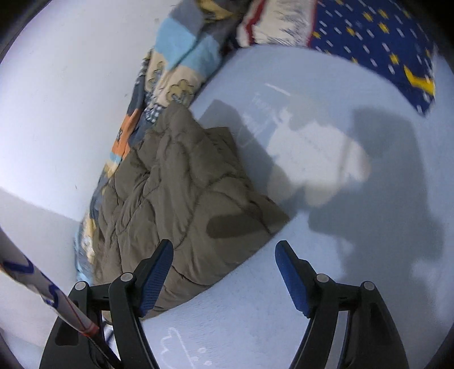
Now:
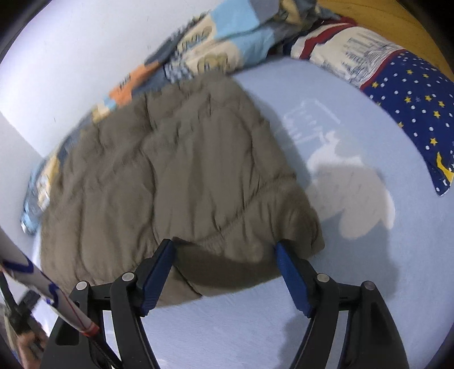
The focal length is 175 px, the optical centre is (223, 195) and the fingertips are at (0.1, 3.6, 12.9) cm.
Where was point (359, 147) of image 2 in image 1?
[315, 108]
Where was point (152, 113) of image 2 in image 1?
[143, 160]
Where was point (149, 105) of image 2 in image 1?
[139, 154]
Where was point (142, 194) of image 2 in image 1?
[149, 226]
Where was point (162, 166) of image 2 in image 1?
[156, 203]
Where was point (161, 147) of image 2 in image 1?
[152, 189]
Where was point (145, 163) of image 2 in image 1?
[146, 203]
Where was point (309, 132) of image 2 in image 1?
[265, 119]
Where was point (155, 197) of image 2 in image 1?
[156, 225]
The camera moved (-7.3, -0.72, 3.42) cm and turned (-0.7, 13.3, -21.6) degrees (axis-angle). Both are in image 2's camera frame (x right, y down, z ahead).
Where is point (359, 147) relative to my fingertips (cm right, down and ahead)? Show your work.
Match in image 1: (315, 108)
Lens distortion: too large to triangulate
Depth by eye: about 16.8 cm
Right of the camera: about 17.4 cm
Down from the camera: about -6.1 cm
From the fingertips = (right, down, depth) - fingertips = (17.4, -6.1, 16.8) - (0.1, 3.6, 12.9) = (17.3, -9.7, 3.9) cm
Between the fingers? no
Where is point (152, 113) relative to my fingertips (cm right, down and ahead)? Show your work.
Match in image 1: (143, 160)
Lens distortion: noticeable, but triangulation still works here
Corrected for the turn = (143, 160) rotated by (0.7, -13.3, 21.6) degrees = (111, 114)
Shift in x = 111 - 152 = -41 px
Pixels from centre = 111 - 223 = -112 px
Depth = (focal length * move right - pixels from centre * move ahead) / shift = (175 * (-7.3) - (-112) * 3.42) / (-41) = (-1277.5 - (-383.04)) / (-41) = -894.46 / (-41) = 21.8 cm
Right of the camera: about -10.4 cm
Down from the camera: about -11.7 cm
From the fingertips = (right, down, depth) - fingertips = (-10.4, -11.7, 21.8) - (0.1, 3.6, 12.9) = (-10.5, -15.3, 8.9) cm
Between the fingers? no
